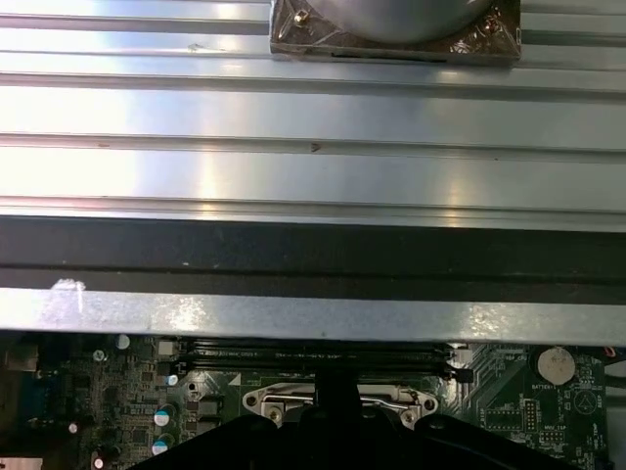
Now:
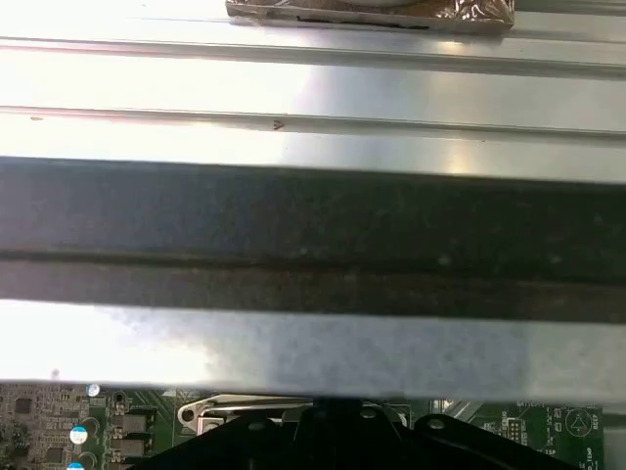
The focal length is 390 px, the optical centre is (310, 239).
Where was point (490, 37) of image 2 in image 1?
[500, 68]
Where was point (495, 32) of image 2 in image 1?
[505, 64]
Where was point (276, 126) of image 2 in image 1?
[313, 149]
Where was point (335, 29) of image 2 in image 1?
[364, 63]
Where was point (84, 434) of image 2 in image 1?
[166, 417]
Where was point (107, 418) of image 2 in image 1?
[182, 404]
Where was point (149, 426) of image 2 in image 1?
[219, 410]
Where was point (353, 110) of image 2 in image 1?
[381, 134]
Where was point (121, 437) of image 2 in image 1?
[195, 420]
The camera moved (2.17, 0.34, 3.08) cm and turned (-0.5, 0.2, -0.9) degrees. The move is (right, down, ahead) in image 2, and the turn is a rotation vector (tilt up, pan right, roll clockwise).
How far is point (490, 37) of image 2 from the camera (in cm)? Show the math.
In image 1: (500, 68)
Lens distortion: small
With the camera's turn undone = (500, 68) rotated by (0.5, -0.2, 0.9) degrees = (502, 67)
Parallax in y = 67 - 37 = 30 px
Pixels from centre = 67 - 239 = -172 px
Depth = (focal length · move down - pixels from centre · move ahead) / parallax = (390 · 0.34 - (-172) · 3.08) / 30 = (132.6 - (-529.76)) / 30 = 662.36 / 30 = 22.1 cm
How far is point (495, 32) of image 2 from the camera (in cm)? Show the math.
In image 1: (505, 64)
Lens distortion: small
With the camera's turn undone = (505, 64) rotated by (0.5, -0.2, 0.9) degrees = (507, 63)
Parallax in y = 63 - 32 = 31 px
Pixels from centre = 63 - 239 = -176 px
Depth = (focal length · move down - pixels from centre · move ahead) / parallax = (390 · 0.34 - (-176) · 3.08) / 31 = (132.6 - (-542.08)) / 31 = 674.68 / 31 = 21.8 cm
